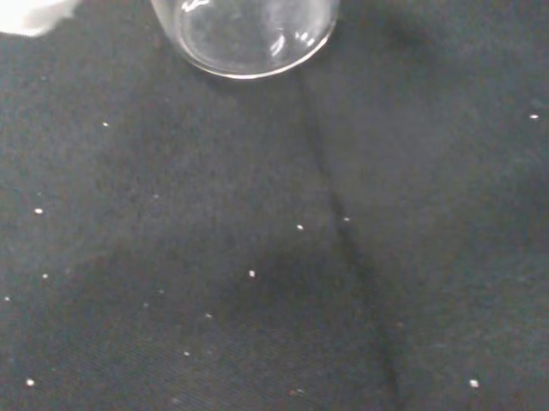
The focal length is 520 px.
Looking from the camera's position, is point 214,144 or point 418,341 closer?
point 418,341

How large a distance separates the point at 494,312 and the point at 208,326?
0.075 meters

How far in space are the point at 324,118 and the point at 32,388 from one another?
0.378 ft

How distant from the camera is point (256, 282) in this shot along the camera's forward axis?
0.146 m

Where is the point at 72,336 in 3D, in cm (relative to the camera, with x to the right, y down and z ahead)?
(-5.6, 3.6, 14.4)

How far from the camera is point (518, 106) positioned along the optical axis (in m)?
0.165

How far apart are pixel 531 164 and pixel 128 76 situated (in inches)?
5.36

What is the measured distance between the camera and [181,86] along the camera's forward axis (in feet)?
0.601

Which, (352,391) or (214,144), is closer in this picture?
(352,391)

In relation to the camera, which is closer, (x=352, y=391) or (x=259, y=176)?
(x=352, y=391)

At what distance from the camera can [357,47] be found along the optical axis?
0.184m

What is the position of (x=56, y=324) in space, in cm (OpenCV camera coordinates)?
(-6.1, 3.3, 14.6)

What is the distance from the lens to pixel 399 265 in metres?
0.145

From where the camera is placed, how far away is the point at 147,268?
0.152m

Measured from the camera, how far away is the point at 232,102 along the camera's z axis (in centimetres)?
17.8

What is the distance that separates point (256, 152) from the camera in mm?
167

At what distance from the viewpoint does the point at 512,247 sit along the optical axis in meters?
0.144

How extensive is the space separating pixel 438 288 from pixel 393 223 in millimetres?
22

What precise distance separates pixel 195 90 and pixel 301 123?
4.0 cm

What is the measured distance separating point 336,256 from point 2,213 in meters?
0.105

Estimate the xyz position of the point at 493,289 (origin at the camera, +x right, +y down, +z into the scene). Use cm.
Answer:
(5.7, 2.2, 13.9)
